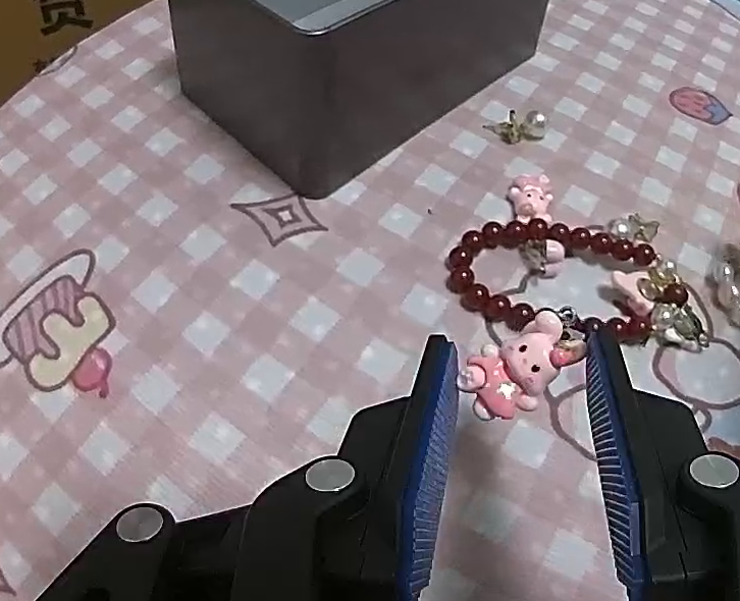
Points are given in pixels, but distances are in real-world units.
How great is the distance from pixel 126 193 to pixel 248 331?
77 mm

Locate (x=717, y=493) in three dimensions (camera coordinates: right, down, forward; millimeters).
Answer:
(40, 25, 65)

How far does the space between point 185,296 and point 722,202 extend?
0.209 meters

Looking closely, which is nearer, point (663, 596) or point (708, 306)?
point (663, 596)

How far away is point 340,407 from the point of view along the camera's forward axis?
7.10 inches

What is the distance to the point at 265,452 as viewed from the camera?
6.78 inches

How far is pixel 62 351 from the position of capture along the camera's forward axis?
0.609 feet

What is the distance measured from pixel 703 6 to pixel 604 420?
34.5 centimetres

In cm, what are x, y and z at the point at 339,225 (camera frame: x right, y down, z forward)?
(-1.1, -2.5, 21.6)

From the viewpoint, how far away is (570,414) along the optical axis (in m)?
0.179

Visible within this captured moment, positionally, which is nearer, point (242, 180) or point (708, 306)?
point (708, 306)

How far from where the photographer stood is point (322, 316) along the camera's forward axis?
19.7 cm

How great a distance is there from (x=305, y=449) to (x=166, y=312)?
0.063 m

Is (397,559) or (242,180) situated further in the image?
(242,180)

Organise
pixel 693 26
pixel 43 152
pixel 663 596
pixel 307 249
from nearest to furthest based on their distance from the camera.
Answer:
pixel 663 596
pixel 307 249
pixel 43 152
pixel 693 26

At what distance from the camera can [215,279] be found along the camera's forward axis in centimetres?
20.3

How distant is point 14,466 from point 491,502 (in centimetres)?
14.0

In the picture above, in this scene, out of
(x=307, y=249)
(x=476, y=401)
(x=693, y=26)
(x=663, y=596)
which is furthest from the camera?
(x=693, y=26)

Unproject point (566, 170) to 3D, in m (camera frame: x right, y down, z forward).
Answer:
(0.076, -0.051, 0.235)

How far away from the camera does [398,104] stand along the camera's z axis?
21.8 cm

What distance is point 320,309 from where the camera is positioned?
0.198 meters

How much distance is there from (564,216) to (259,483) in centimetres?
14.1

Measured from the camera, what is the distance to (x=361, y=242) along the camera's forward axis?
213 mm
